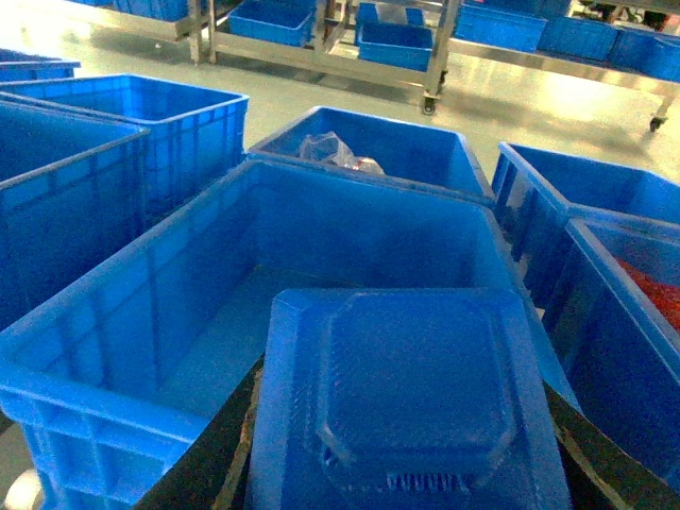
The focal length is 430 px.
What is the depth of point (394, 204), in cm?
56.9
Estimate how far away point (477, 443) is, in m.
0.062
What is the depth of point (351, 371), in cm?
6.7
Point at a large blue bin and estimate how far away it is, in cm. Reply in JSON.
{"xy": [402, 397], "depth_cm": 6.5}
